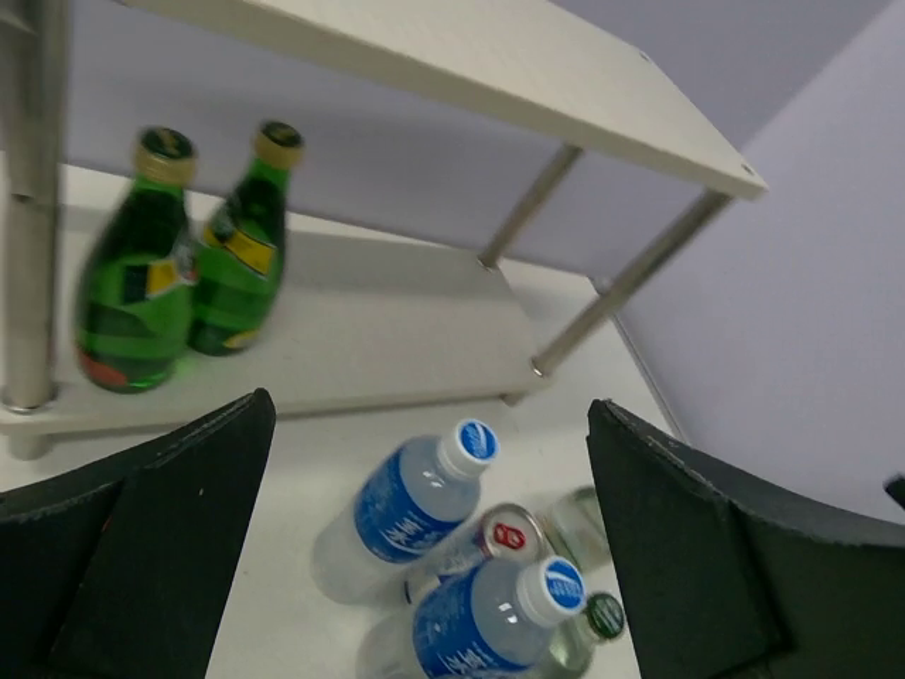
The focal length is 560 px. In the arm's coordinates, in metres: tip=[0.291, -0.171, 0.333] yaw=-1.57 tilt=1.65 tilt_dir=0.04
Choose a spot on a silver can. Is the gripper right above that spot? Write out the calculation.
Silver can: at (506, 531)
Where the gripper would land: (213, 651)
Gap right in the image ≈ 0.158 m
Gap up in the image ≈ 0.081 m
Image right, in the arm's axes = (cos(yaw), sin(yaw)) = (cos(-1.57), sin(-1.57)) = (0.001, -1.000)
Image up, in the arm's axes = (-sin(yaw), cos(yaw)) = (1.000, 0.001)
Move = gap right × image right + gap up × image up = 0.158 × (0.001, -1.000) + 0.081 × (1.000, 0.001) = (0.081, -0.158) m
Target = tip + move = (0.291, -0.171) + (0.081, -0.158) = (0.372, -0.329) m
Distance to move = √(0.081² + (-0.158)²) = 0.178 m
Lined up (within 0.02 m)? 0.178 ≥ 0.02, so no
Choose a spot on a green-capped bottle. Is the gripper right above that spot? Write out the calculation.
Green-capped bottle: at (133, 297)
Where the gripper would land: (213, 651)
Gap right in the image ≈ -0.109 m
Gap up in the image ≈ 0.139 m
Image right, in the arm's axes = (cos(yaw), sin(yaw)) = (cos(-1.57), sin(-1.57)) = (0.001, -1.000)
Image up, in the arm's axes = (-sin(yaw), cos(yaw)) = (1.000, 0.001)
Move = gap right × image right + gap up × image up = -0.109 × (0.001, -1.000) + 0.139 × (1.000, 0.001) = (0.139, 0.109) m
Target = tip + move = (0.291, -0.171) + (0.139, 0.109) = (0.430, -0.062) m
Distance to move = √(0.139² + 0.109²) = 0.177 m
Lined up (within 0.02 m)? 0.177 ≥ 0.02, so no
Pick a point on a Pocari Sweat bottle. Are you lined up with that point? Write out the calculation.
Pocari Sweat bottle: at (419, 495)
Where the gripper would land: (213, 651)
Gap right in the image ≈ 0.074 m
Gap up in the image ≈ 0.069 m
Image right, in the arm's axes = (cos(yaw), sin(yaw)) = (cos(-1.57), sin(-1.57)) = (0.001, -1.000)
Image up, in the arm's axes = (-sin(yaw), cos(yaw)) = (1.000, 0.001)
Move = gap right × image right + gap up × image up = 0.074 × (0.001, -1.000) + 0.069 × (1.000, 0.001) = (0.069, -0.074) m
Target = tip + move = (0.291, -0.171) + (0.069, -0.074) = (0.360, -0.245) m
Distance to move = √(0.069² + (-0.074)²) = 0.101 m
Lined up (within 0.02 m)? 0.101 ≥ 0.02, so no
